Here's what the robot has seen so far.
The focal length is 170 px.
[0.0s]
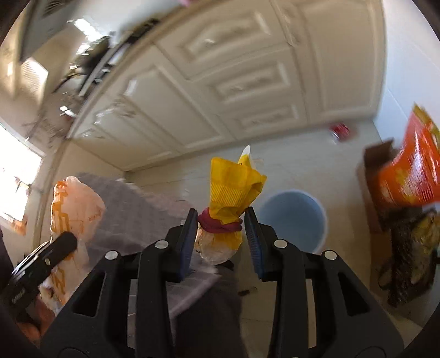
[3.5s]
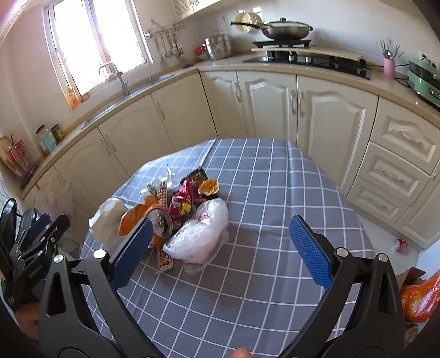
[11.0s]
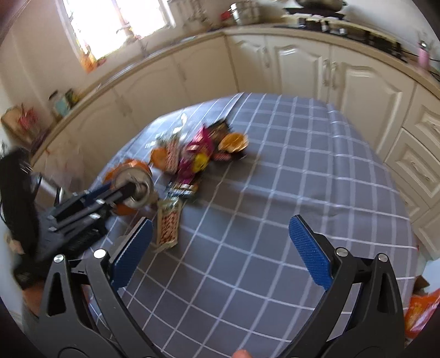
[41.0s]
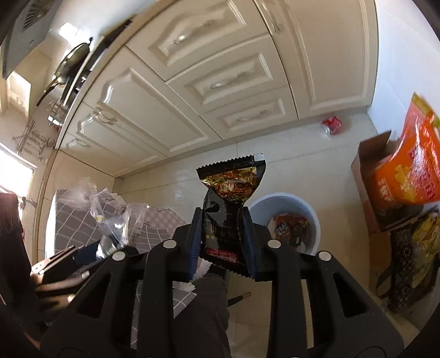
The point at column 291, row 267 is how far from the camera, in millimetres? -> 61
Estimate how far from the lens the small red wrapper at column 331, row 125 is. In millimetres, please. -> 657
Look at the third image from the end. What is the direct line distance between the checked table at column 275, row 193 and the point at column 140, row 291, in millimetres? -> 284
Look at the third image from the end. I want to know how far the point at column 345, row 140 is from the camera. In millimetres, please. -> 655
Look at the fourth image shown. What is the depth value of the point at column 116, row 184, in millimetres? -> 1433
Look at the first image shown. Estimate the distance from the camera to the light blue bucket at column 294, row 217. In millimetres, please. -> 647
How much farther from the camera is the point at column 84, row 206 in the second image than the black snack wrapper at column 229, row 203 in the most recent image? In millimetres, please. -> 853
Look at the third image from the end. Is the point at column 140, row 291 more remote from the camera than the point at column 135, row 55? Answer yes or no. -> no
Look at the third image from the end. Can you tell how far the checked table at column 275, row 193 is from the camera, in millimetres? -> 283
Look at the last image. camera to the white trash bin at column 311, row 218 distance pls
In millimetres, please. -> 426
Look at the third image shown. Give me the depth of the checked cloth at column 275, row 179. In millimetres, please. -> 201
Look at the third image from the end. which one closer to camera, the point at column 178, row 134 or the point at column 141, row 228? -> point at column 141, row 228
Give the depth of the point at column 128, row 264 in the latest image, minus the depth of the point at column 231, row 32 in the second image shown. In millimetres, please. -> -1188
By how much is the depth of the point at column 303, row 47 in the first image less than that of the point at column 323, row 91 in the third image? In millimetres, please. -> 269
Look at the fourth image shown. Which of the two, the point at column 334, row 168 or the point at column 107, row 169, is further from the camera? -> point at column 107, row 169
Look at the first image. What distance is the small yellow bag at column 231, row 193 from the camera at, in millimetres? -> 103
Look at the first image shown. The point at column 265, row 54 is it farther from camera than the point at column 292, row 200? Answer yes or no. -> no
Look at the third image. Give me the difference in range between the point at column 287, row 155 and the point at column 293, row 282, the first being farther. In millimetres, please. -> 94
